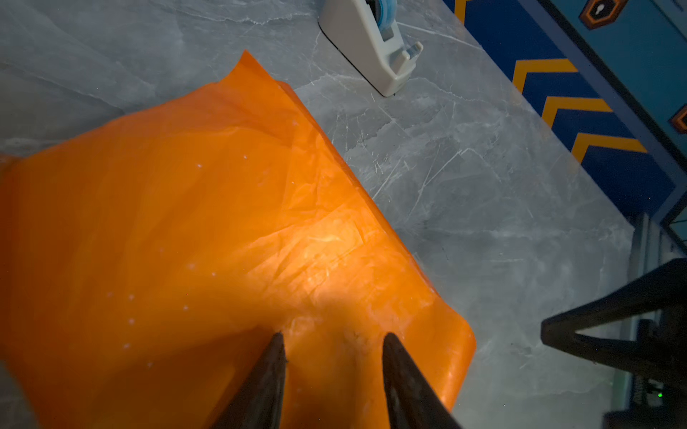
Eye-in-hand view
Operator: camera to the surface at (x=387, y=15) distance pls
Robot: 25.0 centimeters
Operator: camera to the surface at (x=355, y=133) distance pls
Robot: 24.9 centimeters
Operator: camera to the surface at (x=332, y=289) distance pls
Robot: 10.9 centimeters
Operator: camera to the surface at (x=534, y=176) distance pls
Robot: 34.1 centimeters
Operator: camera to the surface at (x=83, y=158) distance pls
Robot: 9.0 centimeters
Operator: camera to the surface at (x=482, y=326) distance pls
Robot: 23.1 centimeters
